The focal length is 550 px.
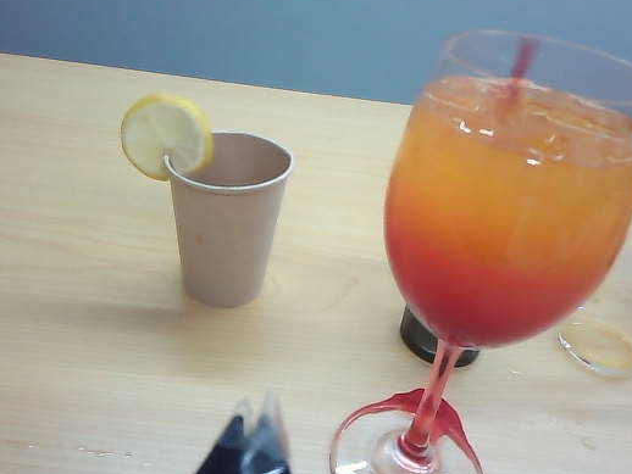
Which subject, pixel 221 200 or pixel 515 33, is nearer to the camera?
pixel 221 200

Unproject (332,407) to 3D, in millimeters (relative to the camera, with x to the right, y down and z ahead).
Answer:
(9, 91, 301)

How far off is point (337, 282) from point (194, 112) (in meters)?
0.15

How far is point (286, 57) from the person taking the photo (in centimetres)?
68.1

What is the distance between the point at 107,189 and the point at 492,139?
37.1cm

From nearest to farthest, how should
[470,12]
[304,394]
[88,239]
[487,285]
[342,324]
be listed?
[487,285] < [304,394] < [342,324] < [88,239] < [470,12]

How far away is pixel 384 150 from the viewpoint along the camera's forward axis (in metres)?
0.58

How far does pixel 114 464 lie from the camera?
0.26 metres

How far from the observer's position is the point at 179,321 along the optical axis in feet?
1.11

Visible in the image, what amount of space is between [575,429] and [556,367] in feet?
0.15

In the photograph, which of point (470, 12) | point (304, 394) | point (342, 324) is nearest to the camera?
point (304, 394)

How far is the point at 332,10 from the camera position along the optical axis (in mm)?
645

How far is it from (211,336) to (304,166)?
0.24 meters

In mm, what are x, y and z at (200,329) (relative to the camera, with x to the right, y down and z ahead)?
(-70, 56, 335)

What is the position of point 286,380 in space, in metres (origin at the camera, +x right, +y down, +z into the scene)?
(-0.017, 0.080, 0.312)

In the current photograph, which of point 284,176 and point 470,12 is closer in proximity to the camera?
point 284,176

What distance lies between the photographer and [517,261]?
0.520 ft

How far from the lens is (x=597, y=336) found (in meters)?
0.38

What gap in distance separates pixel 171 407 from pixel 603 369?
26.0cm

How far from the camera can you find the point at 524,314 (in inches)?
6.82

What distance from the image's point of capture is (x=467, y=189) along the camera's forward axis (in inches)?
6.14

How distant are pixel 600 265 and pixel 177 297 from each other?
25.9 centimetres

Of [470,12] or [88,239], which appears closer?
[88,239]
